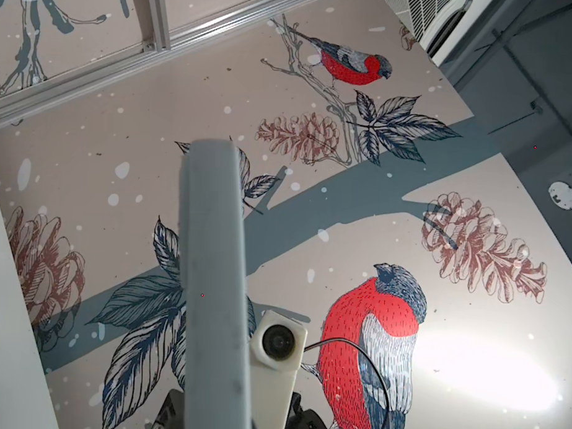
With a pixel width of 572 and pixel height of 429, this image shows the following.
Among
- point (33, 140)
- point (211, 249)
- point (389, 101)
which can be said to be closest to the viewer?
point (211, 249)

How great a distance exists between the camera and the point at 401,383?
0.78 m

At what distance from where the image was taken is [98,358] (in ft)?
2.32

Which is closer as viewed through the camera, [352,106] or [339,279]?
[339,279]

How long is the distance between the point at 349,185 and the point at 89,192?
20.36 inches

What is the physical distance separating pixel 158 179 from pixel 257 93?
0.903 feet

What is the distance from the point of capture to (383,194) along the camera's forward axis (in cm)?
86.4

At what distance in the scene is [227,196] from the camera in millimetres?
78

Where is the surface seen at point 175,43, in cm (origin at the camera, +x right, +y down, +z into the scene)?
(-24.7, -35.6, 88.6)

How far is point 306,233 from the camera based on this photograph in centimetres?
81.9

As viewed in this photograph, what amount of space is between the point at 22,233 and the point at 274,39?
664mm

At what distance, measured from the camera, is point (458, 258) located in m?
0.85

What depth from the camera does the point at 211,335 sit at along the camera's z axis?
7.0cm

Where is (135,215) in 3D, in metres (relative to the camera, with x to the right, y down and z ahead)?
(-0.297, 0.001, 0.781)

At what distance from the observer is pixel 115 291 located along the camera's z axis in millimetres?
740

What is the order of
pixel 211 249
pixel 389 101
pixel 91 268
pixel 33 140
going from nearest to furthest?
pixel 211 249, pixel 91 268, pixel 33 140, pixel 389 101

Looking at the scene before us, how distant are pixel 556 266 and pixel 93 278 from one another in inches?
33.66

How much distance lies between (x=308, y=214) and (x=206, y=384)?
2.508 feet

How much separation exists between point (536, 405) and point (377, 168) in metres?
0.46

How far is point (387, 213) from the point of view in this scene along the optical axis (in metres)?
0.85

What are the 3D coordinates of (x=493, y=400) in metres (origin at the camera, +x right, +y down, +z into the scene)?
(0.342, 0.294, 0.809)

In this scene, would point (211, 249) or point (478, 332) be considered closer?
point (211, 249)
